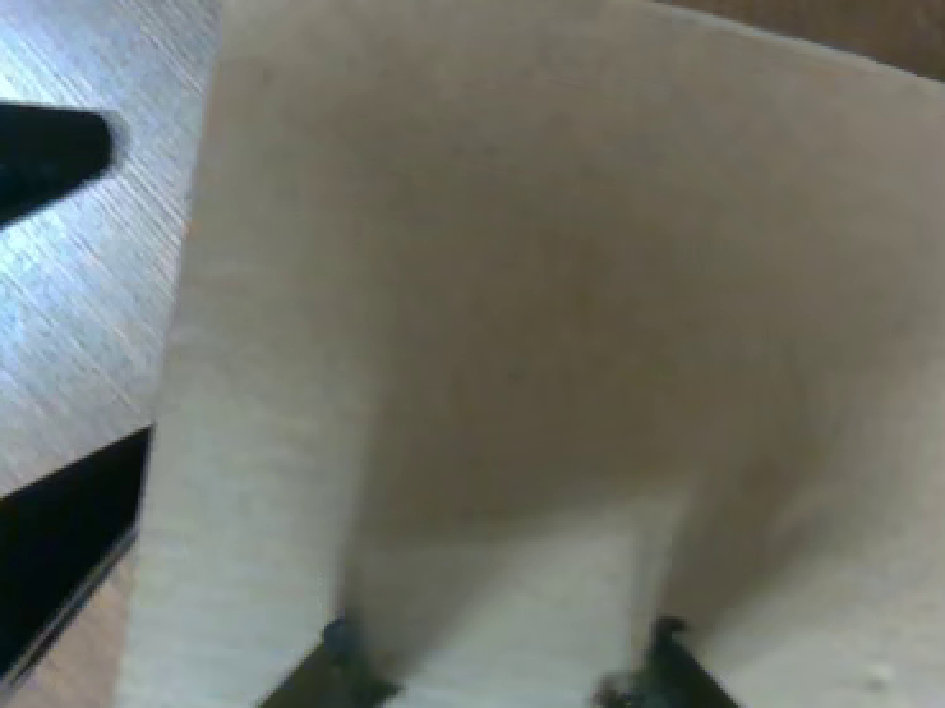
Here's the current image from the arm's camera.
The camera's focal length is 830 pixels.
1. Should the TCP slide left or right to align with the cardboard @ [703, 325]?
right
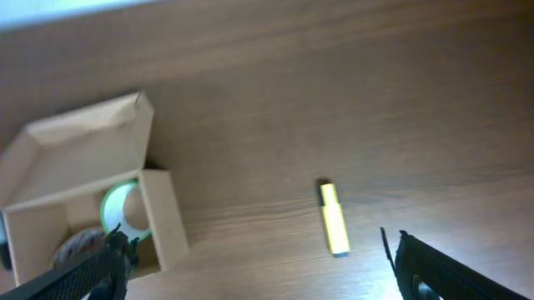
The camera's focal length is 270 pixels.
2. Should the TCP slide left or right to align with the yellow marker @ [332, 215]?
right
